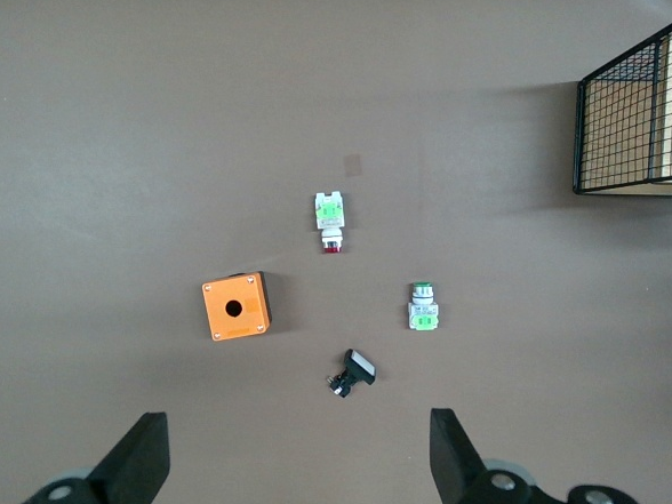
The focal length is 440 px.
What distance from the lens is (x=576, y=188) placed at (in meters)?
0.619

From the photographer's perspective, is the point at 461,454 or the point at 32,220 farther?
the point at 32,220

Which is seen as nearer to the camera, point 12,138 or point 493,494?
point 493,494

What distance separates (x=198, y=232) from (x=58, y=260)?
209 millimetres

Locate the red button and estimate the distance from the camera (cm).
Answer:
(329, 216), 60.8 cm

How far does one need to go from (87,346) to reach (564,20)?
82.1 cm

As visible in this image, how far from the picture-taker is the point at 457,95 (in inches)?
24.29

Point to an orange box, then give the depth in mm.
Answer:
[236, 306], 579 mm

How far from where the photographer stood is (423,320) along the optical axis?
0.614 metres

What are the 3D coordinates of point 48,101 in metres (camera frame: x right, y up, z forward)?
(-0.408, 0.214, 0.618)

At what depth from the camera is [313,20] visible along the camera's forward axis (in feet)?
2.003

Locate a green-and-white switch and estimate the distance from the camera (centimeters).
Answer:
(422, 309), 61.4 centimeters

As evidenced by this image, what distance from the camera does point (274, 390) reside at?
0.645m

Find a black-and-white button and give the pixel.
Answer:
[353,372]

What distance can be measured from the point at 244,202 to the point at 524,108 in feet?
1.359

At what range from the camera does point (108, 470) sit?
0.375 feet

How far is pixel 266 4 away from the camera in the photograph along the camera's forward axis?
23.98 inches

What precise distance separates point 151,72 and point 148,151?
0.361 ft

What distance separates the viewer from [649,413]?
64.5 cm

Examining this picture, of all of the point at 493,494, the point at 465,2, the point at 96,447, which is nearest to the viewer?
the point at 493,494

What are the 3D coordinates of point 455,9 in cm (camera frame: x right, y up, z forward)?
(16.5, 33.4, 60.9)
